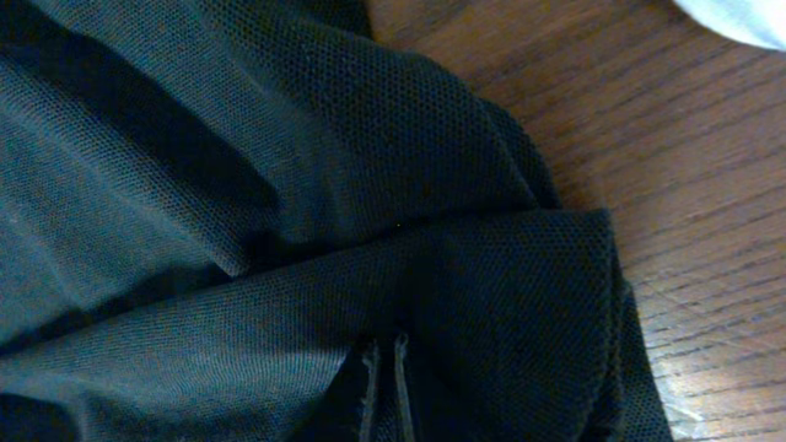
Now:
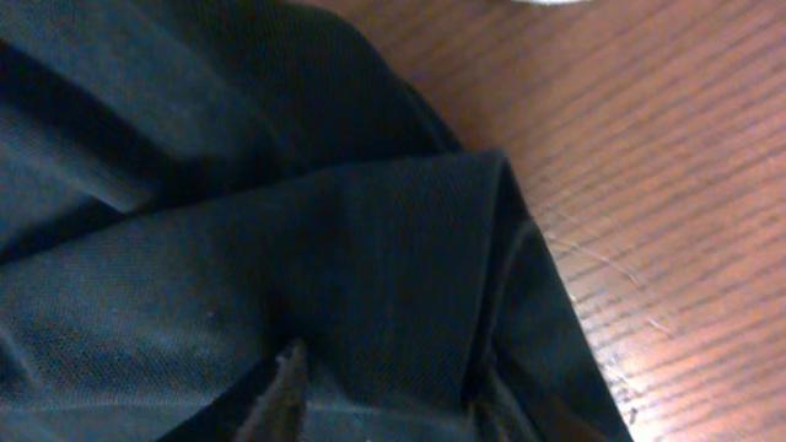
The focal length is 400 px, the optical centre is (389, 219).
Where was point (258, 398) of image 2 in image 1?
on the gripper
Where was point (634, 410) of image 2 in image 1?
out of view
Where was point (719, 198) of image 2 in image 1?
out of view
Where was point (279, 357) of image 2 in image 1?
on the gripper
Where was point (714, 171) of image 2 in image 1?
out of view
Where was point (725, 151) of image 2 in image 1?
out of view
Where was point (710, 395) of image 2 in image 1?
out of view
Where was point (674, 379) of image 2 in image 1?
out of view
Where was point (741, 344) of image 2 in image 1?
out of view
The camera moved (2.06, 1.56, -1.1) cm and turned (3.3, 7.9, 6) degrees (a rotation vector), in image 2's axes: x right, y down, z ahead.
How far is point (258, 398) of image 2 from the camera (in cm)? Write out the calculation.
Same point in image 1: it moves with the camera, so can't triangulate
Estimated depth ~ 6.4 cm
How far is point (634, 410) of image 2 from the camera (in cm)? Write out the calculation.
Same point in image 1: out of view, so can't triangulate
Estimated depth ~ 10.3 cm
